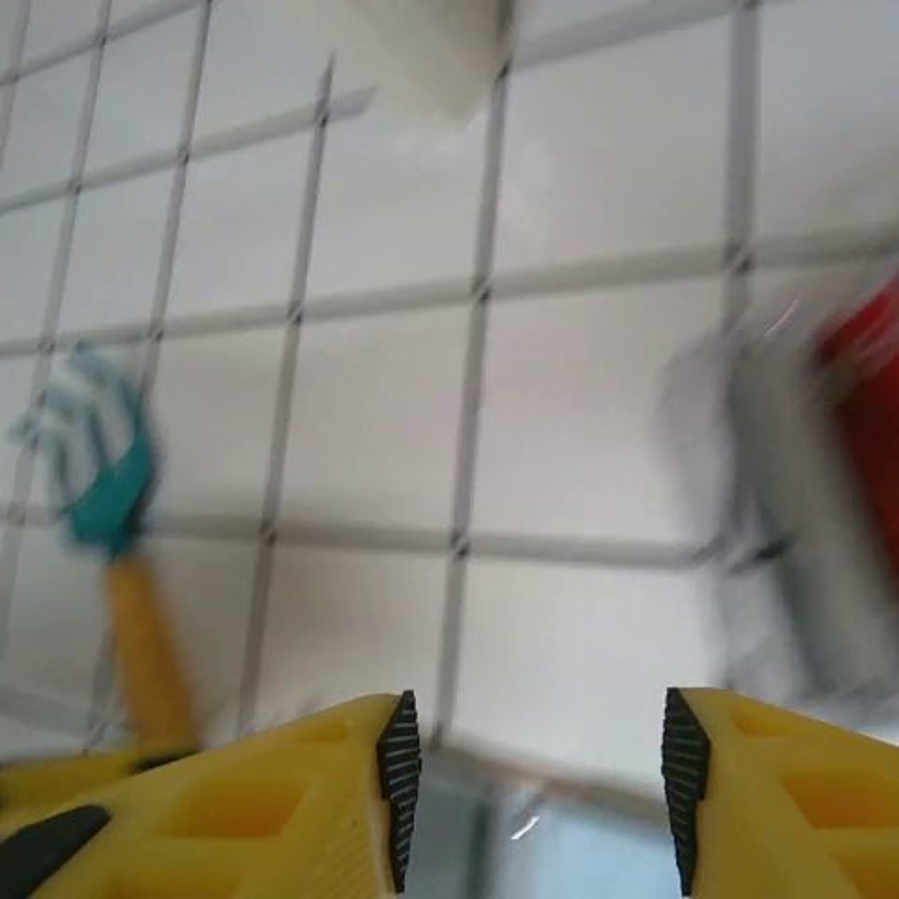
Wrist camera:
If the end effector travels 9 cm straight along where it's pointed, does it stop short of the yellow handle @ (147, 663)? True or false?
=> true
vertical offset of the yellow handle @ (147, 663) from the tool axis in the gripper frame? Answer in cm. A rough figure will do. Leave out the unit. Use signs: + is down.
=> 15
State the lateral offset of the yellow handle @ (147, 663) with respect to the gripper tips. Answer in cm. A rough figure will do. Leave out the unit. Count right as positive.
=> -17
